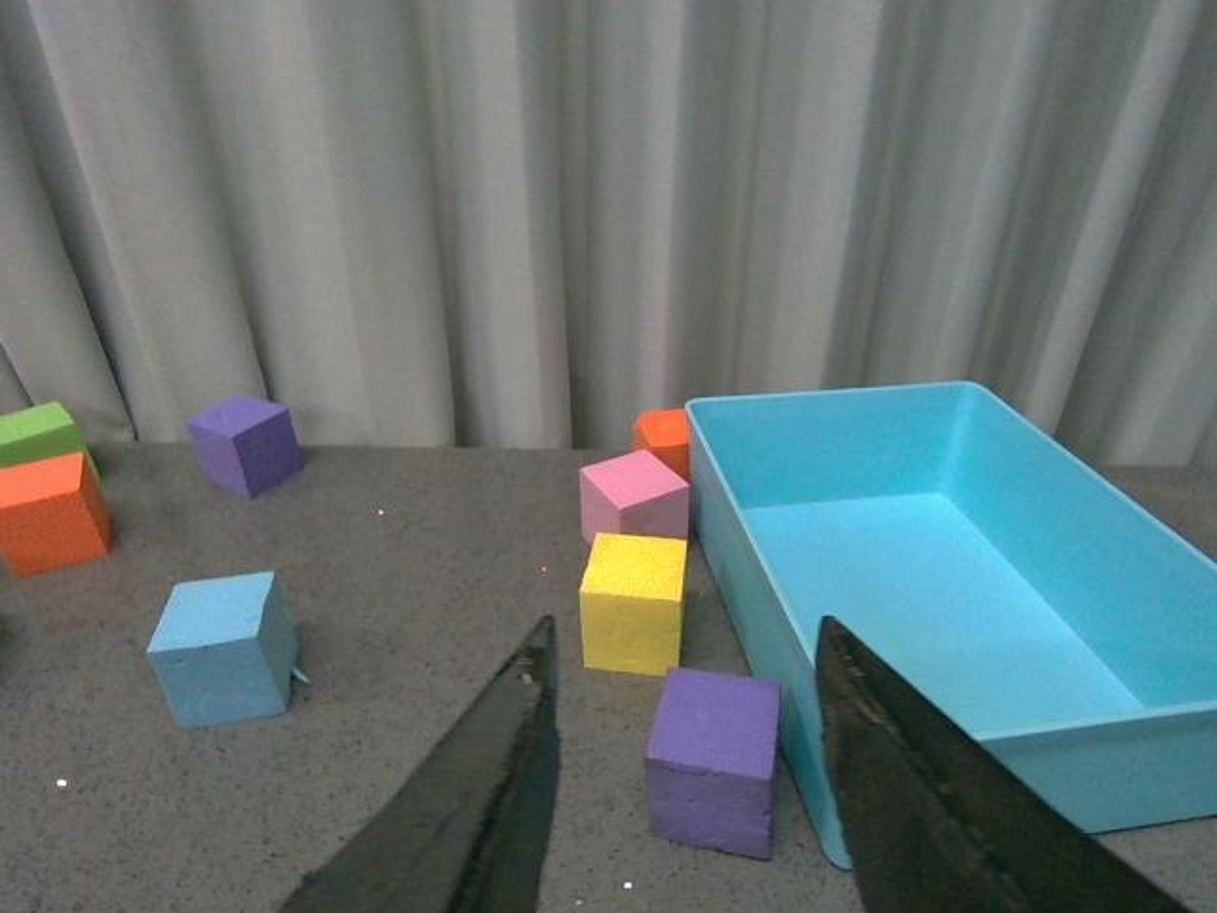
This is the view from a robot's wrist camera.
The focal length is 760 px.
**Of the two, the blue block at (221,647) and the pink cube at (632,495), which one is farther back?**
the pink cube

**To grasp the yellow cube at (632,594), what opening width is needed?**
~5.9 cm

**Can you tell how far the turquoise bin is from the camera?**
~61.3 cm

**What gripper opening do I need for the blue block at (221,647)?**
~8.5 cm

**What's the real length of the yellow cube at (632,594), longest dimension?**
~8.3 cm

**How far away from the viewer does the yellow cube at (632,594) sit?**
~42.8 cm

